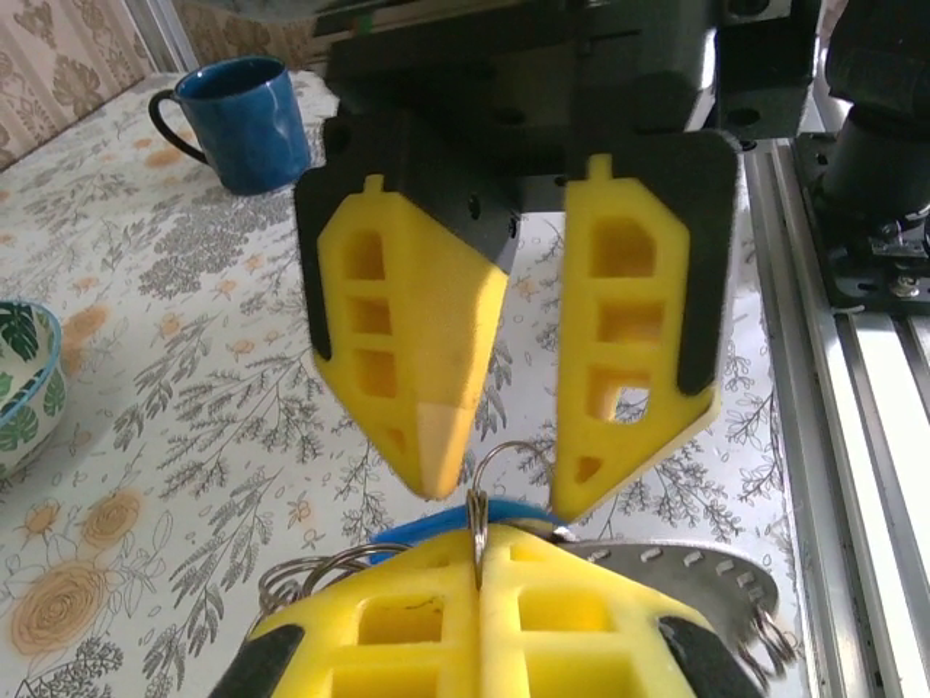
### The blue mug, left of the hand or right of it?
left

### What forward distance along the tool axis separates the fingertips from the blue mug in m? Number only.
0.39

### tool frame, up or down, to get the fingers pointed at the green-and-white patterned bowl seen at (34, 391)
down

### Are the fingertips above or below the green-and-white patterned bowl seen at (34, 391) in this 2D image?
Below.

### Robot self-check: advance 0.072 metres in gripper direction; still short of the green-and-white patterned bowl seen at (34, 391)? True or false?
True.

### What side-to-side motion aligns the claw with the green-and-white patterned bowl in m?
0.21 to the left

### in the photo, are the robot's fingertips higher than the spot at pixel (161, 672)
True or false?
True.

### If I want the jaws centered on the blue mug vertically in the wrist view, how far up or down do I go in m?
0.05 up

